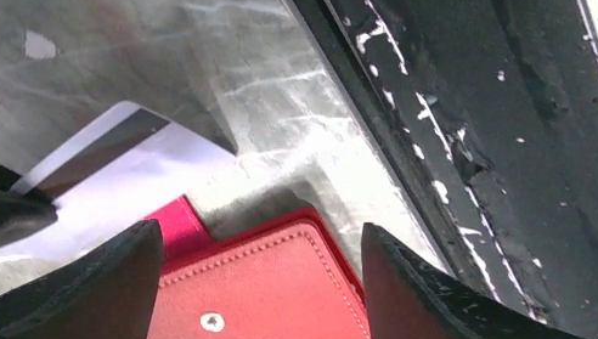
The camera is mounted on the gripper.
Depth reading at pixel [558, 109]? [mm] Answer: about 167 mm
Checking: how far is pixel [254, 6] from my camera right now? [mm] Answer: about 154 mm
Tell me the distance from the viewpoint to pixel [156, 207]. [mm] Answer: about 184 mm
need distance pixel [254, 6] to pixel [297, 308]
[mm] Answer: about 109 mm
Compared with pixel [297, 308], is pixel [61, 203] farther from the camera? True or false? Answer: false
What depth does the camera see pixel [264, 11] at? [mm] Answer: about 155 mm
What's the camera depth reading for pixel [151, 242]? [mm] Answer: about 136 mm
